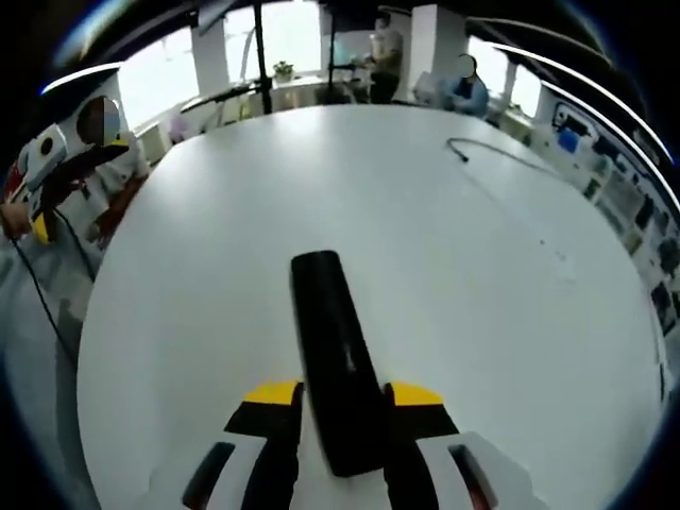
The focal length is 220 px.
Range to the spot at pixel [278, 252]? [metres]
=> Approx. 0.184 m.
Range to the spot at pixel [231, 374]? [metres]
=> Approx. 0.123 m.
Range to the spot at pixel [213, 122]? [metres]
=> Approx. 2.768 m.
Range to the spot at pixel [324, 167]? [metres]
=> Approx. 0.276 m.
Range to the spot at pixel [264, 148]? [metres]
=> Approx. 0.335 m.
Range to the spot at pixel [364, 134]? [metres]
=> Approx. 0.367 m.
